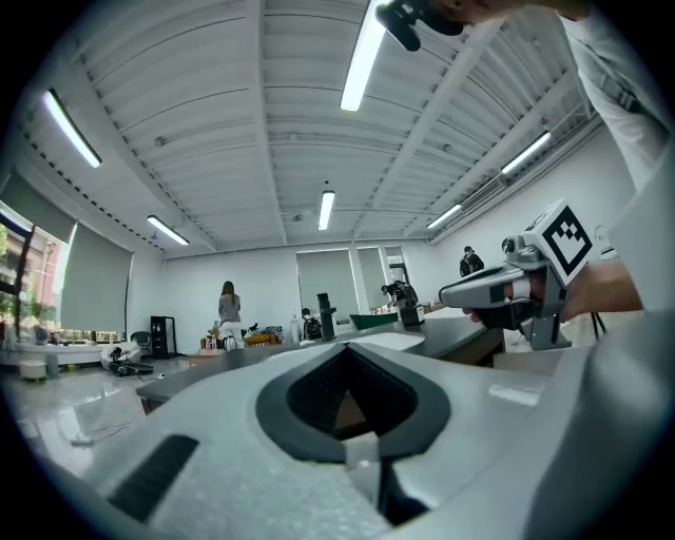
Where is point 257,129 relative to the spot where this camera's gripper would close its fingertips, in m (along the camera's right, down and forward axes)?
(-0.901, -1.503, 1.117)

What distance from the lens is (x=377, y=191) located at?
2904 millimetres

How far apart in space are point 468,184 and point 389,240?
2.815m

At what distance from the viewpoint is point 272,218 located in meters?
3.199

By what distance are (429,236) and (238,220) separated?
217.54 inches

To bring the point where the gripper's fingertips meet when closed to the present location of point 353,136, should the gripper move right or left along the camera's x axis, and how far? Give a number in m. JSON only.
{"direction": "right", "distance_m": 0.132}

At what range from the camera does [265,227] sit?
135.69 inches

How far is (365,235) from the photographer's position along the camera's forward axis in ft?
15.331

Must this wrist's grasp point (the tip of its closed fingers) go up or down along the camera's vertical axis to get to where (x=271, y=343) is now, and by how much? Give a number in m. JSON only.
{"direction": "down", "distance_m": 1.519}

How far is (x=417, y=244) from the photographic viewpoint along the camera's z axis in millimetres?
5034

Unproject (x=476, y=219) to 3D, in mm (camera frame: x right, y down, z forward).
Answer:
(3815, -1363, 3672)

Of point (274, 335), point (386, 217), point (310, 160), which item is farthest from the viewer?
point (386, 217)

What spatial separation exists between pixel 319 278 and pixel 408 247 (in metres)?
3.026

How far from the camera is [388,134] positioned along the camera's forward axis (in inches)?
68.64

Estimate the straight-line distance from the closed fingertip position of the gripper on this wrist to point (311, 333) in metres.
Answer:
2.674

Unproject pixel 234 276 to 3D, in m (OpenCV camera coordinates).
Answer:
(-2.858, 0.253, 3.704)

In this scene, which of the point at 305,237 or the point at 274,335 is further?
the point at 305,237

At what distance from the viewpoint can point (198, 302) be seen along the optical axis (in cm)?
324.3

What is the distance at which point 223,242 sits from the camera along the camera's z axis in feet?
11.832

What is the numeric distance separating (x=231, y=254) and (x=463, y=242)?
6770 millimetres

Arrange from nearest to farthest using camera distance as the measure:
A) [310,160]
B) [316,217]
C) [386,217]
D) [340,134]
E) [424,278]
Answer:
[340,134]
[310,160]
[316,217]
[386,217]
[424,278]

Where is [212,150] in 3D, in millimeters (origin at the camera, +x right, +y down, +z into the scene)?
(-1671, -1501, 1405)

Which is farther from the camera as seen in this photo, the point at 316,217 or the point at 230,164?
the point at 316,217

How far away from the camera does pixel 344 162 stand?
2157 millimetres

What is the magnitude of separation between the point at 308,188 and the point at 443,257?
15.894 ft

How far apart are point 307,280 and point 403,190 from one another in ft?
10.536
